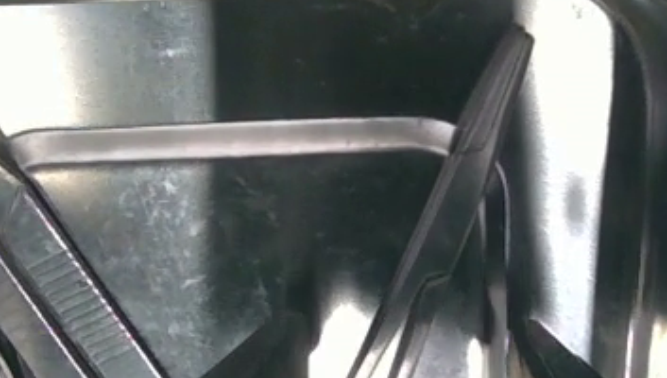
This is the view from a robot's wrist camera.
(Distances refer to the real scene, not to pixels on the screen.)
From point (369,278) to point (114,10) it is 6.2 centimetres.
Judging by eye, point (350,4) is 13.4 centimetres from the camera.
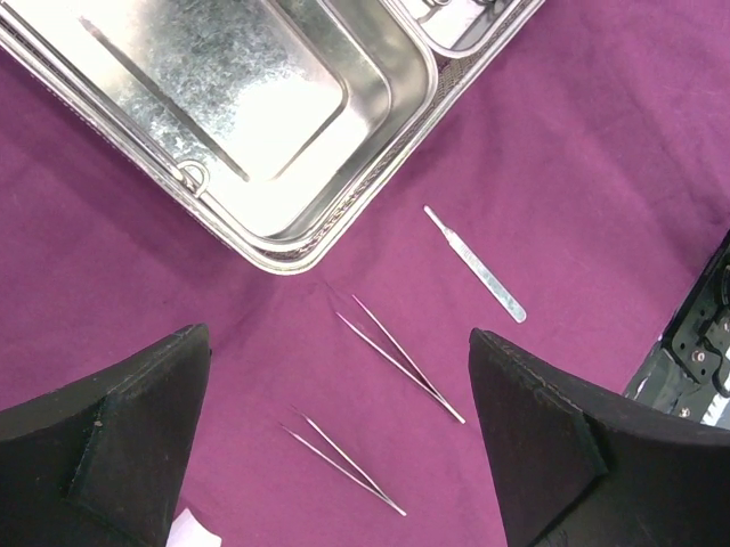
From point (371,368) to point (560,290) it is 17.8 centimetres.
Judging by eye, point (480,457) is 38.3 centimetres from the camera.
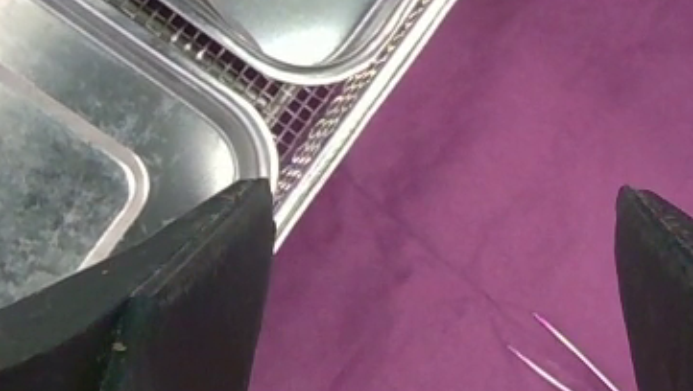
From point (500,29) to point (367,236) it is 9.5 centimetres.
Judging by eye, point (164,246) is 11.5 centimetres from the camera.
